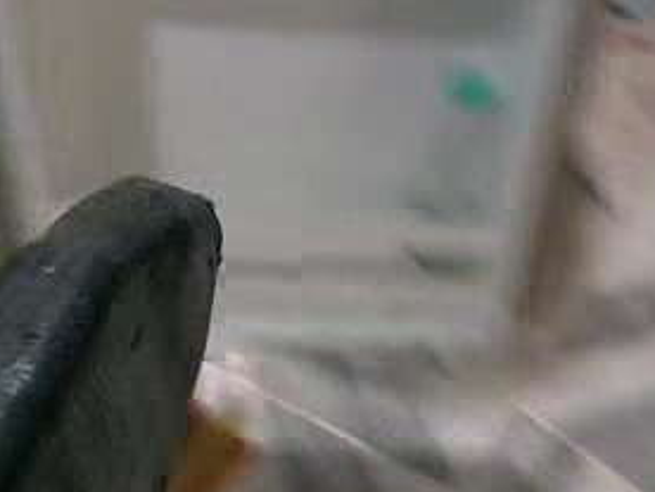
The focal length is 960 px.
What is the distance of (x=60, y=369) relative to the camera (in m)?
0.069

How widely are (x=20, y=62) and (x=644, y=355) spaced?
815 millimetres

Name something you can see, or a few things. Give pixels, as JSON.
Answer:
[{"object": "green cap", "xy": [471, 89]}]

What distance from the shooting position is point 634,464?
3.460 feet

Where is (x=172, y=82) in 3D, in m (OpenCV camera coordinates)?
(-0.111, -0.120, 0.710)

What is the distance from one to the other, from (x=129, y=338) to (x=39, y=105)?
673 millimetres

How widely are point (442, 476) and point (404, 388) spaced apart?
0.119 meters

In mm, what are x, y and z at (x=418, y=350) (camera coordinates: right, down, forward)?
(112, 125, 1154)

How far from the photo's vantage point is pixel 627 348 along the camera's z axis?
46.19 inches

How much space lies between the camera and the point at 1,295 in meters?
0.075

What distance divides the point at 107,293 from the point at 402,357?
3.546ft

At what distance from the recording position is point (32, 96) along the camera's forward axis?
2.336 ft

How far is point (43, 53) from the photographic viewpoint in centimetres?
68.4

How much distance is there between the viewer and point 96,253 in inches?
3.13

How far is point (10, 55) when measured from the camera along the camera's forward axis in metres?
0.690
